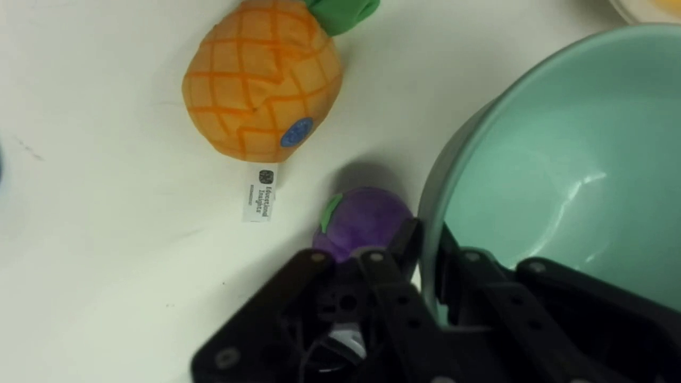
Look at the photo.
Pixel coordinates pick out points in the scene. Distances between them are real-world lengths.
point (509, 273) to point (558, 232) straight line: 121 millimetres
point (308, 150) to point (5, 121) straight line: 234 millimetres
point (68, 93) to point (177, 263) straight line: 155 millimetres
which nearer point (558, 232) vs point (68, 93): Point (558, 232)
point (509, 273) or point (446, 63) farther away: Point (446, 63)
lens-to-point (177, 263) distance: 336 millimetres
